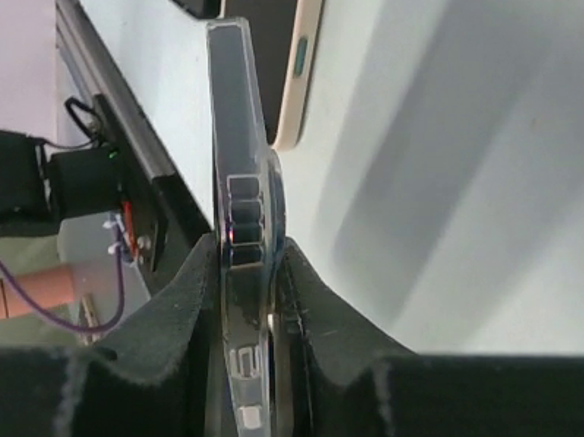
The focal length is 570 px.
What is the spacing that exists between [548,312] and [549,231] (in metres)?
0.025

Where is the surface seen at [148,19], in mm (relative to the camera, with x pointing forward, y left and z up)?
(432, 112, 156)

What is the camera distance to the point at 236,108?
4.84 inches

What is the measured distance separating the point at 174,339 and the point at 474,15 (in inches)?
5.87

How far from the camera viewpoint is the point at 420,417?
0.034 meters

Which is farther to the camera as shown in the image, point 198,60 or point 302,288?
point 198,60

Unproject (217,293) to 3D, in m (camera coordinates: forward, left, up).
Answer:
(0.108, 0.014, -0.014)

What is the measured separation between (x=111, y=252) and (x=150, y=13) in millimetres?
290

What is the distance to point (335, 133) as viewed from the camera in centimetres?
25.6

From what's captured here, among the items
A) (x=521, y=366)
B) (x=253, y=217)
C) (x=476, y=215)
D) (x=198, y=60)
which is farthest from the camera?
(x=198, y=60)

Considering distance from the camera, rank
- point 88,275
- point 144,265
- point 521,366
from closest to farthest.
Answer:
point 521,366
point 144,265
point 88,275

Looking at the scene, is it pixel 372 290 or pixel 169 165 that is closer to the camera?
pixel 372 290

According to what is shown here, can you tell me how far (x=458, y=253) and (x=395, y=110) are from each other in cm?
5.8

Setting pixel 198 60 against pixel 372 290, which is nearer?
pixel 372 290

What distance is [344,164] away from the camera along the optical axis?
254 millimetres

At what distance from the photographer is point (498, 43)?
6.95 inches

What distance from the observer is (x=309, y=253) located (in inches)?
11.57

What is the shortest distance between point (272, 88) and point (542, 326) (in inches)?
6.13

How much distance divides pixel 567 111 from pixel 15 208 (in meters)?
0.413

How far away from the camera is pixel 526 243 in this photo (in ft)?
0.601

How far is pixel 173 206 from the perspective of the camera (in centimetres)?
44.6

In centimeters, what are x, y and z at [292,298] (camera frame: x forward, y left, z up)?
(10.1, 0.0, -1.4)

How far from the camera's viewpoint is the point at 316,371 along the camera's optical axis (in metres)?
0.067
